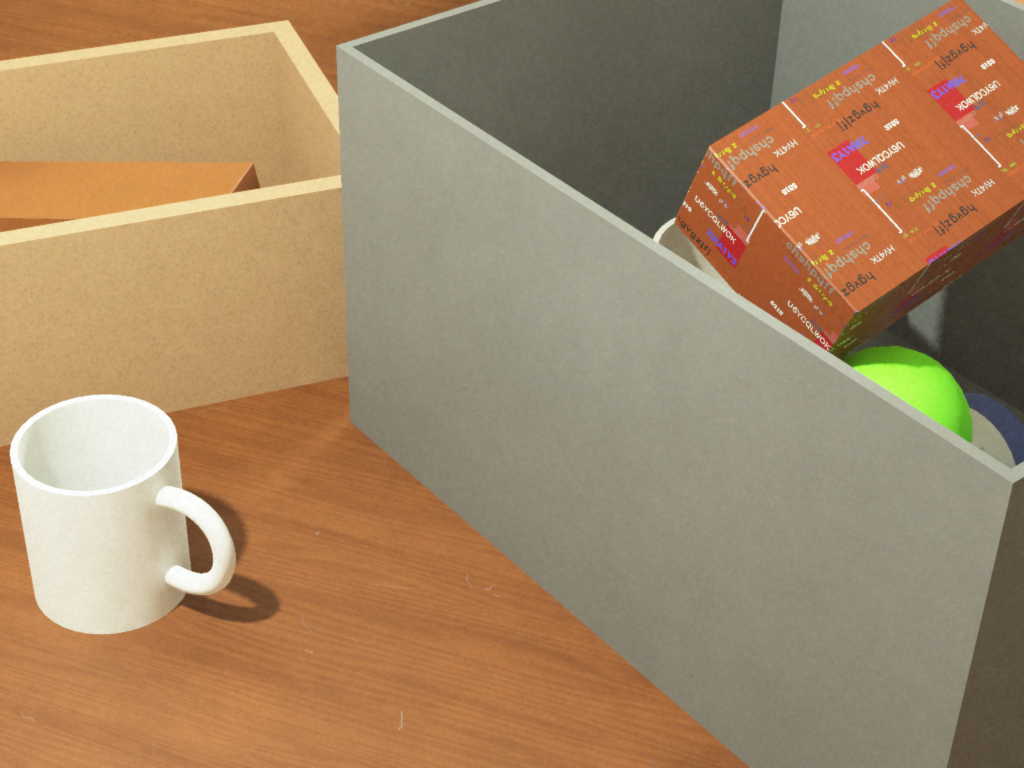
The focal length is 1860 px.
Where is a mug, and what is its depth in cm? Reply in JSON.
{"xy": [115, 531], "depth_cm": 82.6}
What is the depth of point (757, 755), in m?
0.794
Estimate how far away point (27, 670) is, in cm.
84.0
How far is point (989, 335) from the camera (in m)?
1.008
